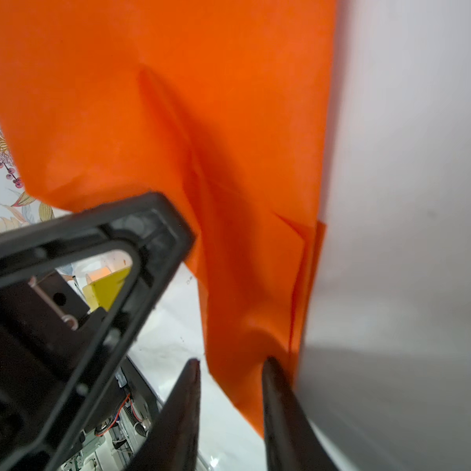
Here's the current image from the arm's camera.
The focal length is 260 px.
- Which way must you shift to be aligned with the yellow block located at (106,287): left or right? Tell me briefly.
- left
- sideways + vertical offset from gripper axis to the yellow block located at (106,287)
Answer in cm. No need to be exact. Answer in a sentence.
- The gripper should go 8 cm to the left and 3 cm down.
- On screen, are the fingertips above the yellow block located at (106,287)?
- No.
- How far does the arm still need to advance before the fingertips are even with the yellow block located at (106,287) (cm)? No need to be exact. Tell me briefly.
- Roughly 8 cm.
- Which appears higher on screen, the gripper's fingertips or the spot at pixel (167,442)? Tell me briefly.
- In the image, the gripper's fingertips appear higher than the spot at pixel (167,442).
